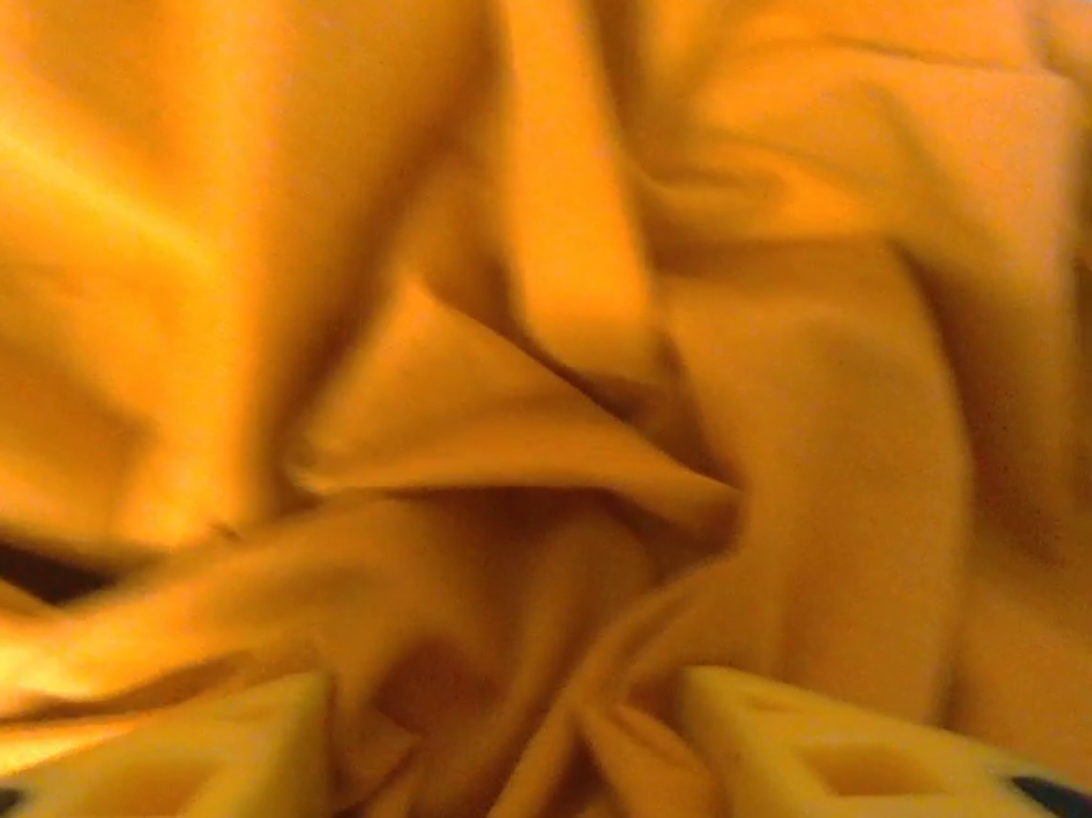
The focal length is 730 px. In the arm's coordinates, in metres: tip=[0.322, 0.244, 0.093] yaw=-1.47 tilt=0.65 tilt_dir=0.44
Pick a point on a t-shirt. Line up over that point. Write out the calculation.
T-shirt: pixel (459, 353)
Going straight down, the gripper lands at: (510, 703)
Gap right in the image: about -0.003 m
Gap up in the image: about 0.042 m
Image right, in the arm's axes = (cos(yaw), sin(yaw)) = (cos(-1.47), sin(-1.47)) = (0.101, -0.995)
Image up, in the arm's axes = (-sin(yaw), cos(yaw)) = (0.995, 0.101)
Move = gap right * image right + gap up * image up = -0.003 * (0.101, -0.995) + 0.042 * (0.995, 0.101) = (0.041, 0.007) m
Goal = tip + move = (0.322, 0.244) + (0.041, 0.007) = (0.363, 0.251) m
Distance to move = sqrt(0.041^2 + 0.007^2) = 0.042 m
Lined up before moving (within 0.02 m)? 0.042 >= 0.02, so no
